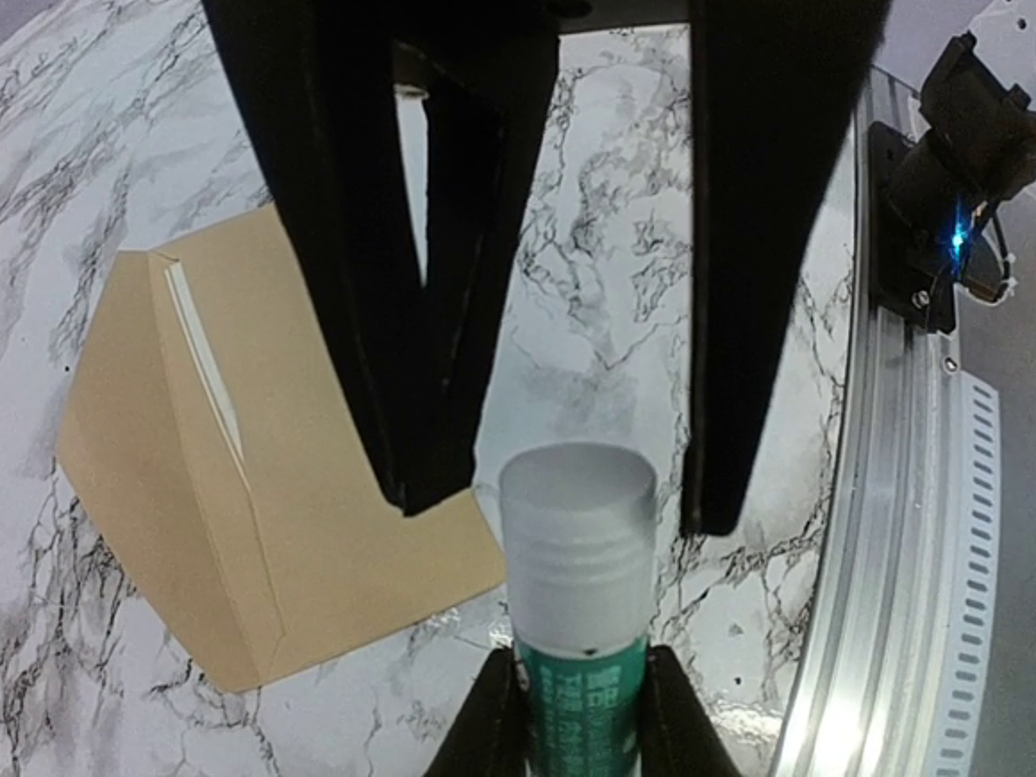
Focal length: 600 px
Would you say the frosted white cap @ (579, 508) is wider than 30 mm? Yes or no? no
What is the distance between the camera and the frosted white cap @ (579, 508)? 64 mm, roughly.
